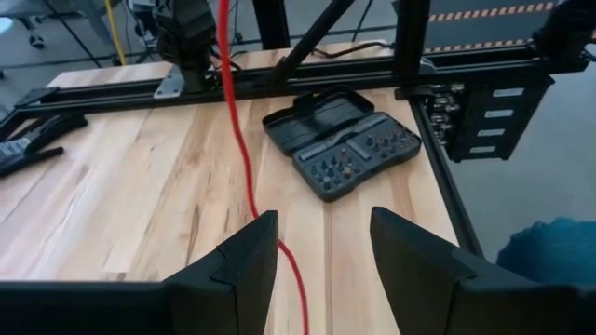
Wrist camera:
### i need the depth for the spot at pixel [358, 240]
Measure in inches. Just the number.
13

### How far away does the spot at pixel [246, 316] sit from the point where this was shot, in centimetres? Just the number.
6

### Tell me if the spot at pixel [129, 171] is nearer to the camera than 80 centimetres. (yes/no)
yes

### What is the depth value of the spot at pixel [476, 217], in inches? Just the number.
45

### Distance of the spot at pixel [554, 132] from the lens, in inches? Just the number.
54

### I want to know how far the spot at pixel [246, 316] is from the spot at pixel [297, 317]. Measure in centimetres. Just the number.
25

